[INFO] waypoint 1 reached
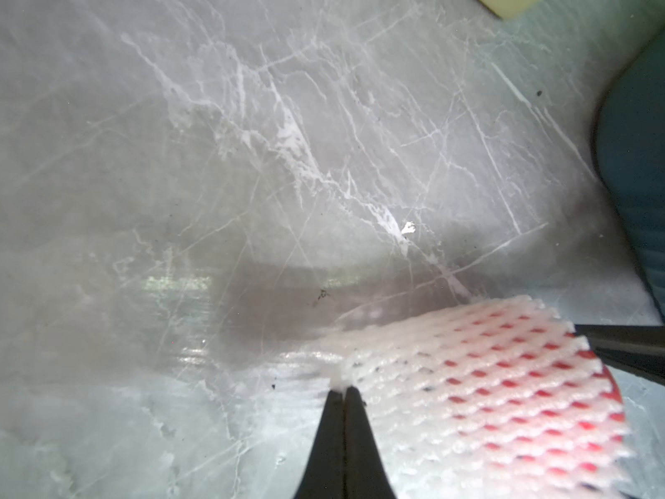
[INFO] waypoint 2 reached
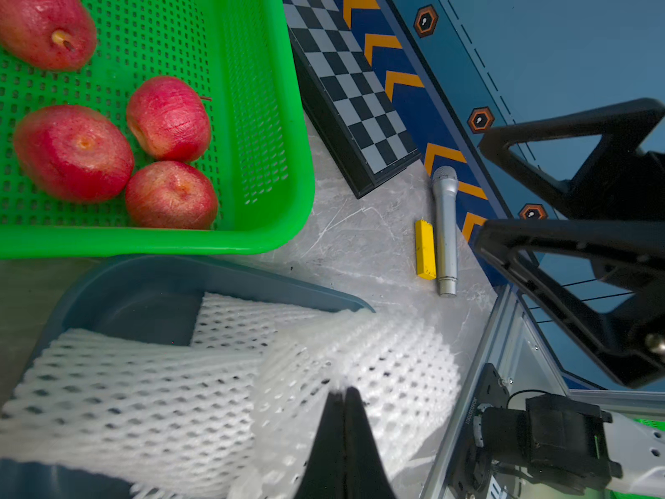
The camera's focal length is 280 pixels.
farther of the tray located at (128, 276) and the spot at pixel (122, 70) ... spot at pixel (122, 70)
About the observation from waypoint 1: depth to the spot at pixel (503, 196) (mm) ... 149
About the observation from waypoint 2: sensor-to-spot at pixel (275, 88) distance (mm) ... 260
